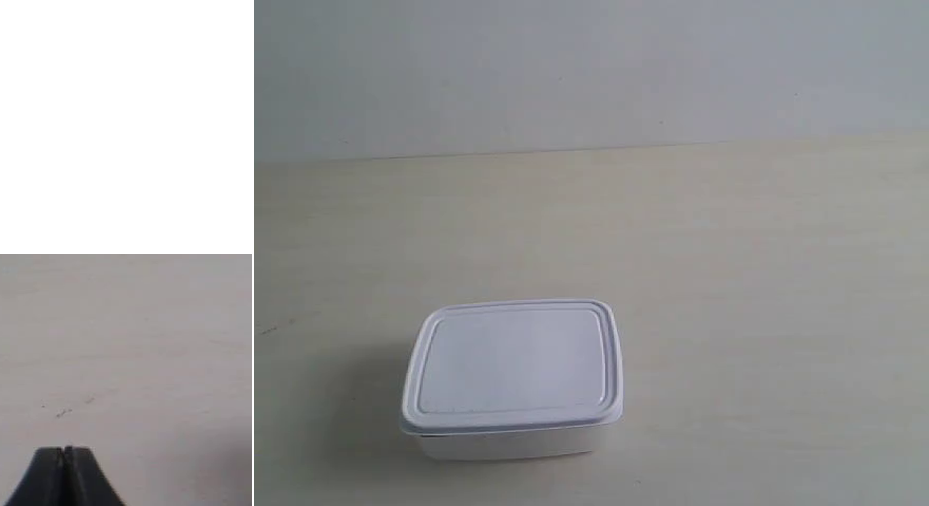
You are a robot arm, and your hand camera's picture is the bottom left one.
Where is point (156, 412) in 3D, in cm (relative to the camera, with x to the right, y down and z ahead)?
(2.3, 2.5, 37.7)

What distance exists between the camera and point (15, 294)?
1.727 feet

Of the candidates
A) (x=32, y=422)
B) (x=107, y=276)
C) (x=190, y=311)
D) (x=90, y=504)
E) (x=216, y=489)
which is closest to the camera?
(x=90, y=504)

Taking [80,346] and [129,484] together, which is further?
[80,346]

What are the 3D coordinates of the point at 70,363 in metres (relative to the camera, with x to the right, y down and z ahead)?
(-0.049, -0.014, 0.426)

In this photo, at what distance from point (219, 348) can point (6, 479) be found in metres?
0.221

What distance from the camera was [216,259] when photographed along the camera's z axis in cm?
57.7

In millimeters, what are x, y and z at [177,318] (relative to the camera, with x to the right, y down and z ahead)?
(50, -60, 478)

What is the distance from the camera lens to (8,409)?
38.0cm

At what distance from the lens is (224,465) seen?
0.338m

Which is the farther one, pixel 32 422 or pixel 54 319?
pixel 54 319

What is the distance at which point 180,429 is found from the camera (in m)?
0.364

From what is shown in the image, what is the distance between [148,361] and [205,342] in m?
0.057

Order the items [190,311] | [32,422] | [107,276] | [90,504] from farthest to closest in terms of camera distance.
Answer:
1. [107,276]
2. [190,311]
3. [32,422]
4. [90,504]

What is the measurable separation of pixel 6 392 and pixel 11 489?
0.333 ft

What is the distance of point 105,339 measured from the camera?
1.490 feet

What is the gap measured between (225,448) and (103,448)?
0.277 ft

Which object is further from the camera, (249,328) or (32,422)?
(249,328)

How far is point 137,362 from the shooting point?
42.7 cm

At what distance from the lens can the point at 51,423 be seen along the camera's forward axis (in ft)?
1.208

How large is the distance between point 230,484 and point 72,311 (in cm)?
25.0

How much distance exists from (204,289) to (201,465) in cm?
24.2

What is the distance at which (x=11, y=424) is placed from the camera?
367mm
